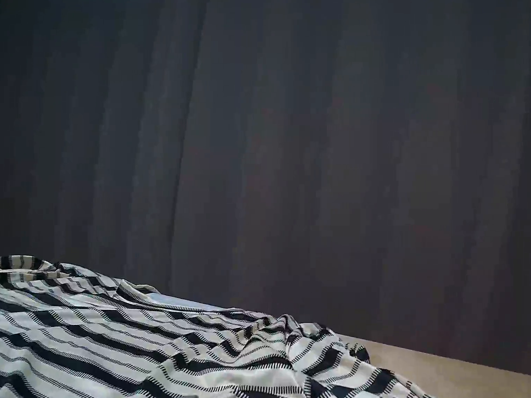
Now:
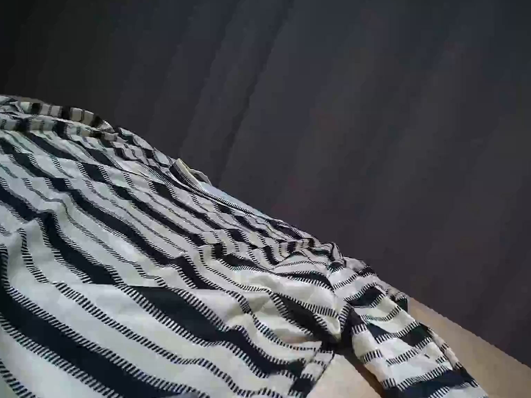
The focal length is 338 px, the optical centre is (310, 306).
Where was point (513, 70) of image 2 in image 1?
[402, 106]
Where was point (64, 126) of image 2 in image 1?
[7, 275]
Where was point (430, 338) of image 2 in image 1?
[395, 380]
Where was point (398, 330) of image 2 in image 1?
[363, 382]
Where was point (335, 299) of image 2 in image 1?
[295, 375]
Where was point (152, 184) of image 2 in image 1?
[103, 312]
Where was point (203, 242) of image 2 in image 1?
[164, 357]
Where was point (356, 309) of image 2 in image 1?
[319, 376]
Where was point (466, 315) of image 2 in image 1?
[436, 334]
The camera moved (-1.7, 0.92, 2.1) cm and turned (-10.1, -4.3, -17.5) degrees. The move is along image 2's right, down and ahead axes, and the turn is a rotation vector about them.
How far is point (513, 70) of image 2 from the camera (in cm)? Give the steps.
Same point in image 1: (402, 106)
Lens distortion: too large to triangulate
Estimated depth ~ 75.8 cm
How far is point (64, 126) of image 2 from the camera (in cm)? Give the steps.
Same point in image 1: (7, 275)
Lens distortion: too large to triangulate
Estimated depth ~ 41.3 cm
